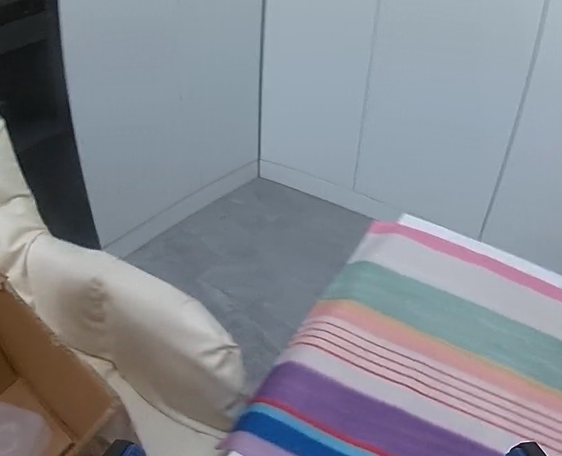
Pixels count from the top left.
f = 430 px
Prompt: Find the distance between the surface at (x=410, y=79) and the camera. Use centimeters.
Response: 119.2 cm.

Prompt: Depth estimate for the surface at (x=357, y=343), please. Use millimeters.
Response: Somewhere near 426 mm.

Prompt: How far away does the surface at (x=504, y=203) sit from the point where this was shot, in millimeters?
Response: Around 1166 mm.

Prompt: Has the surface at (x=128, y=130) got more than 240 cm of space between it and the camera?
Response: No.

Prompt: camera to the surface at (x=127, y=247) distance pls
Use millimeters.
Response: I'd say 1303 mm.

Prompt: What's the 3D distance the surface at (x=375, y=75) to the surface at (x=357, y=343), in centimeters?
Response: That's roughly 105.2 cm.

